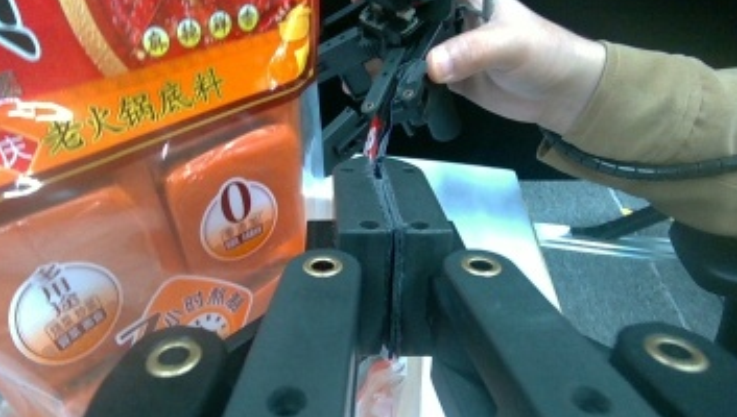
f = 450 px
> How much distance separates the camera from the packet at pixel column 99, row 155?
5.5 inches
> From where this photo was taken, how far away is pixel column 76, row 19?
4.9 inches
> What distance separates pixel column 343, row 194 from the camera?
4.1 inches
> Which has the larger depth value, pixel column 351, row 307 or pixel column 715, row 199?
Pixel column 715, row 199
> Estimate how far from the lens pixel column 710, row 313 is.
48.2 inches
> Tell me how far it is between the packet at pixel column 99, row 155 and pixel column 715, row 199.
15.0 inches
